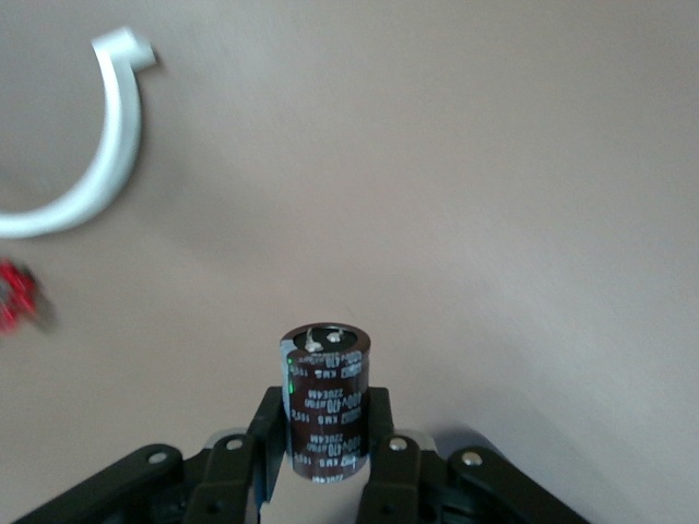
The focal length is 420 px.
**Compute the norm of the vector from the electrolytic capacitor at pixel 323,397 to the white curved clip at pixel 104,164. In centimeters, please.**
about 22.1 centimeters

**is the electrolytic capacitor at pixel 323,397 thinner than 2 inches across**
yes

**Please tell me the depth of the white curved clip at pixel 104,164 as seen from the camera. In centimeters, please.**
about 26.3 centimeters

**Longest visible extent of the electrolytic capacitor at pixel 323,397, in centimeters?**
about 5.3 centimeters

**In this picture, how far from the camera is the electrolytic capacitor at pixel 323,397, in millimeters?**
about 135 millimeters

